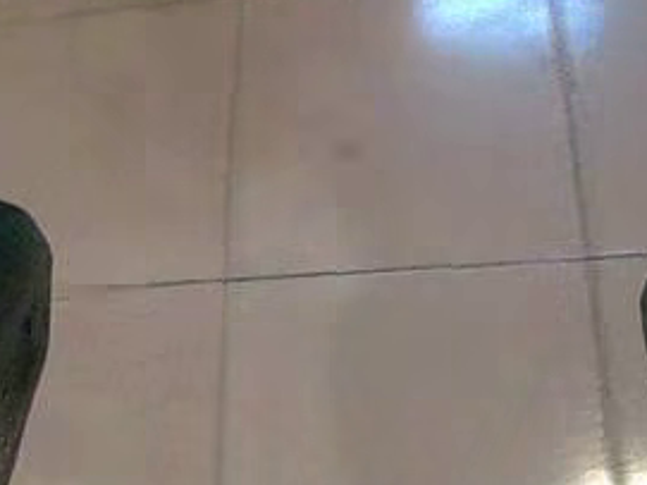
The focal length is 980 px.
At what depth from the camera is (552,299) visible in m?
0.760

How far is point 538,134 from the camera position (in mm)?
812

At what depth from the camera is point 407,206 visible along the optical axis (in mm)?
805

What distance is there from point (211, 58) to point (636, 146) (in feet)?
1.227

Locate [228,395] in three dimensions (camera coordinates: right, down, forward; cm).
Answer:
(-7.5, 11.9, 76.7)

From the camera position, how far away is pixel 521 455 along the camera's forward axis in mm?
716

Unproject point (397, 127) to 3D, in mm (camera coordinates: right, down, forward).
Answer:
(63, -98, 829)

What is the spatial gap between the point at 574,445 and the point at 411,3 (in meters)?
0.404

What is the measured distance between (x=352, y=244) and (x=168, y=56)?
250mm

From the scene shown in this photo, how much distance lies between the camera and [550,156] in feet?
2.638

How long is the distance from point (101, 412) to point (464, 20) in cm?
45.3

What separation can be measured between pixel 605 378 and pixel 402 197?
0.214 m

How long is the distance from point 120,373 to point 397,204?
26.3cm

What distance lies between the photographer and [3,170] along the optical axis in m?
0.859

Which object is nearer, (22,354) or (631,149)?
(22,354)

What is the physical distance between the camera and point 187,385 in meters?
0.774

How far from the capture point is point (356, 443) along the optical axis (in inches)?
29.07

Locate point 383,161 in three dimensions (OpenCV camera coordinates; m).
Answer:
(0.050, -0.069, 0.821)

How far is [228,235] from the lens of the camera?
2.675ft

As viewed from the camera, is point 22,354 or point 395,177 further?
point 395,177
